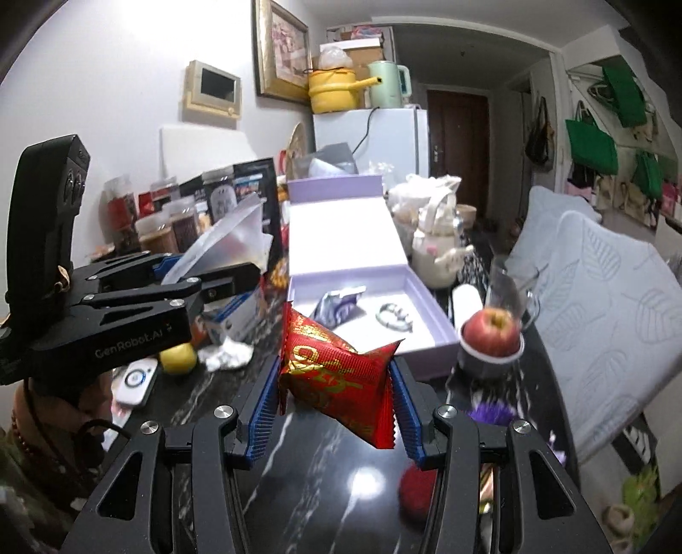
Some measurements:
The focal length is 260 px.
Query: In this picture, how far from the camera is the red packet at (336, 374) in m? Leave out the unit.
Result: 0.100
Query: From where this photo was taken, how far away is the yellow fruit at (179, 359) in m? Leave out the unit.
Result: 0.325
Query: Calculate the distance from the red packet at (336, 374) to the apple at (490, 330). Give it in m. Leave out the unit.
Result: 0.254
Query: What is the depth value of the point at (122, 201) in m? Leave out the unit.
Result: 0.341
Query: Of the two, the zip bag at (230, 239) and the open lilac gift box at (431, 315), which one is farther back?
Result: open lilac gift box
